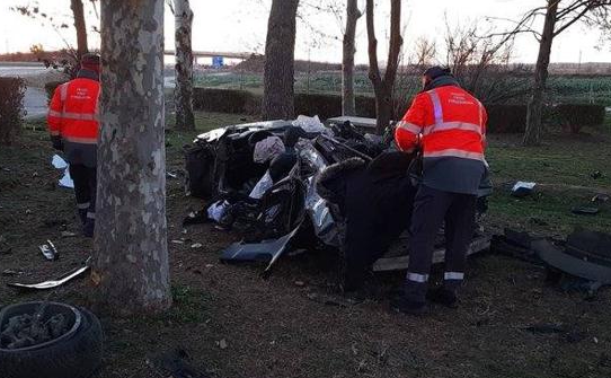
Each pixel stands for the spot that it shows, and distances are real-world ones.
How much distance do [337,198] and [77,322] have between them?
220cm

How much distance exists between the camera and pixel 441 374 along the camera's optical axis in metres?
3.74

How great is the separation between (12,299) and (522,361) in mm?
3457

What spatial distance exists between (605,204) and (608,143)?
44.7 ft

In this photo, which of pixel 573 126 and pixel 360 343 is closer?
pixel 360 343

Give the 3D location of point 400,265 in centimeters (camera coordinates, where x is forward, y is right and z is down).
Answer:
(501, 76, 61)

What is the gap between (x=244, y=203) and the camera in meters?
6.25

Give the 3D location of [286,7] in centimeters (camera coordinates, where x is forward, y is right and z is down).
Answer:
(1102, -33, -319)

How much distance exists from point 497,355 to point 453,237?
1102 millimetres

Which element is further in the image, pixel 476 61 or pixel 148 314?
pixel 476 61

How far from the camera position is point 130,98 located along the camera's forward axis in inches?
148

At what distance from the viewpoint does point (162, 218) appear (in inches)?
158

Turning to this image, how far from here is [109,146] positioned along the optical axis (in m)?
3.86

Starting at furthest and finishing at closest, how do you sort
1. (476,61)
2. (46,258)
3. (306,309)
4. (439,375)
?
(476,61) → (46,258) → (306,309) → (439,375)

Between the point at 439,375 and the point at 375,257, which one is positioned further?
the point at 375,257

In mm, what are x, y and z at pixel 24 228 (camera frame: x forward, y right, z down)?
(6481, -2930, 411)

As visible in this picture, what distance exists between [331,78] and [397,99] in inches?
1222

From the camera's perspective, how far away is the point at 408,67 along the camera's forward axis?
17.4m

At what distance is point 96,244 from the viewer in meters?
4.02

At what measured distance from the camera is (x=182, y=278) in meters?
4.92

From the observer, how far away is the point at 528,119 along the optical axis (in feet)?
62.1

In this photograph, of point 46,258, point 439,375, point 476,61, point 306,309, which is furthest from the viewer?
point 476,61

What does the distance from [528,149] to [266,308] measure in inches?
593
